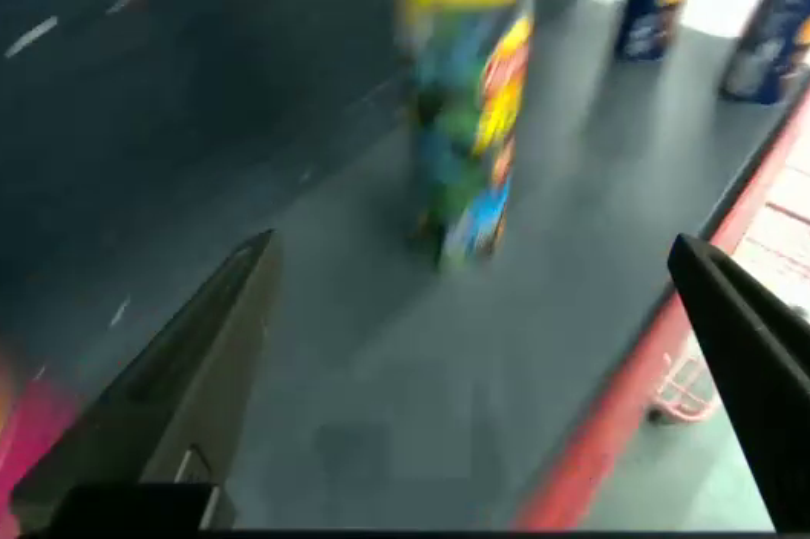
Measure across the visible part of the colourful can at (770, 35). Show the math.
Physical span ≈ 5.5 cm
Endpoints: (747, 24), (804, 53)
Span in pixels = √((804 − 747)² + (53 − 24)²) = 64 px
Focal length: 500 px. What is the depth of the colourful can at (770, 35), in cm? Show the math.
Distance from the camera = focal length × physical span / span in pixels = 500 × 5.5 / 64 = 43.0 cm
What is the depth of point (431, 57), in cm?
25.5
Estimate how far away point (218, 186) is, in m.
0.365
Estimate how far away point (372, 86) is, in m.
0.440
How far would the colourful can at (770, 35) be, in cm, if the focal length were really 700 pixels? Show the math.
Distance from the camera = focal length × physical span / span in pixels = 700 × 5.5 / 64 = 60.2 cm
